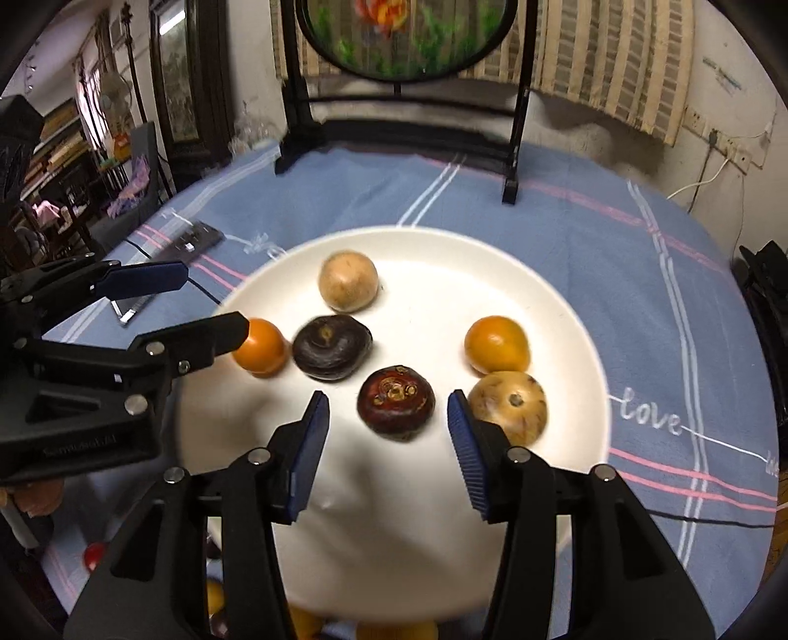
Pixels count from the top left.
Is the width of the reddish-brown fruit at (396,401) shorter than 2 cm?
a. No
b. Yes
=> a
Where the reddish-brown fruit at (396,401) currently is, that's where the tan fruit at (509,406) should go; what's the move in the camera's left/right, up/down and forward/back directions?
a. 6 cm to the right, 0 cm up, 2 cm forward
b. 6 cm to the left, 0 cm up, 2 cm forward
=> b
